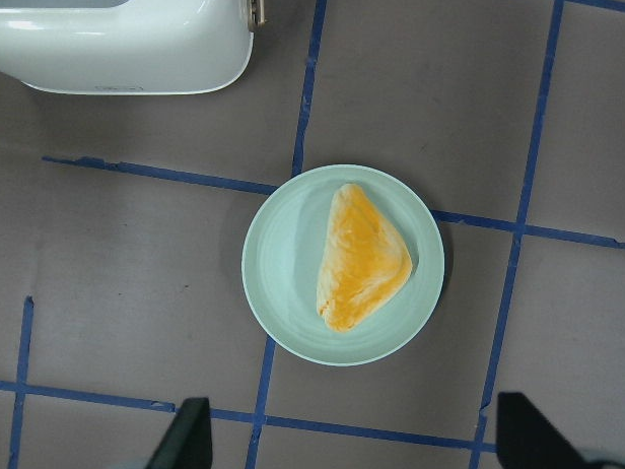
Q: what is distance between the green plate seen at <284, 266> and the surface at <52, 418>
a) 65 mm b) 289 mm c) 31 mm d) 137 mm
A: b)
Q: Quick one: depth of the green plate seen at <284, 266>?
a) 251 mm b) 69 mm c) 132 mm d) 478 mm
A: d)
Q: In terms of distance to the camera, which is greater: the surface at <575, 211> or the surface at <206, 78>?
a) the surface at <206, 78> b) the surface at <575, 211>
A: b)
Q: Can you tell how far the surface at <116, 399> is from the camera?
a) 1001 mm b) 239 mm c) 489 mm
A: c)
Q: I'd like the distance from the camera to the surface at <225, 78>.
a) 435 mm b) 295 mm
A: a)
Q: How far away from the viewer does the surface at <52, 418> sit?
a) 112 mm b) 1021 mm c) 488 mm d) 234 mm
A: c)
